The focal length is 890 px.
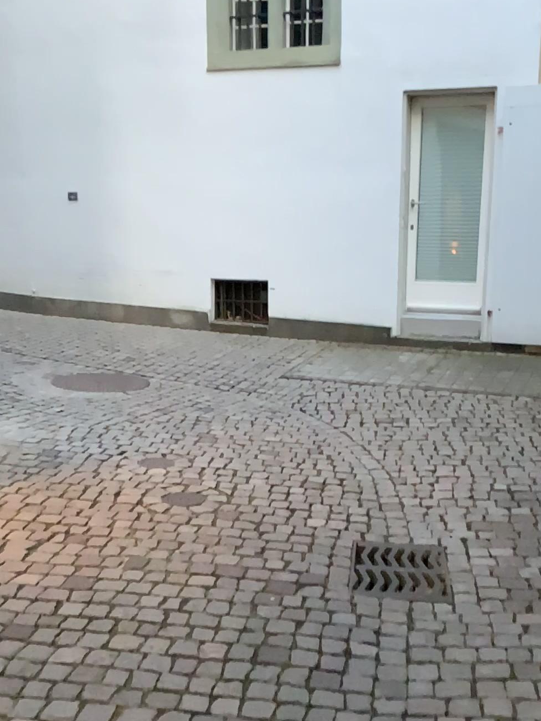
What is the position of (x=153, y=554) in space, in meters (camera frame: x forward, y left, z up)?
(3.53, 0.47, -0.78)

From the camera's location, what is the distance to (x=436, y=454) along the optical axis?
489 cm

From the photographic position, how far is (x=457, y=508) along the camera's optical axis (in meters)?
4.12

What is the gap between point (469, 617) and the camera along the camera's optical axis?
3.03 metres

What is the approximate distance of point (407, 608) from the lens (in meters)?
3.11

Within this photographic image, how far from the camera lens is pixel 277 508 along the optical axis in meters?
4.10

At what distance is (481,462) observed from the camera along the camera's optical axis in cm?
474

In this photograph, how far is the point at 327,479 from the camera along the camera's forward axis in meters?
4.51

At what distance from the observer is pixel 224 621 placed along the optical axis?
2981 mm

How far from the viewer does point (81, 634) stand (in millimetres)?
2852
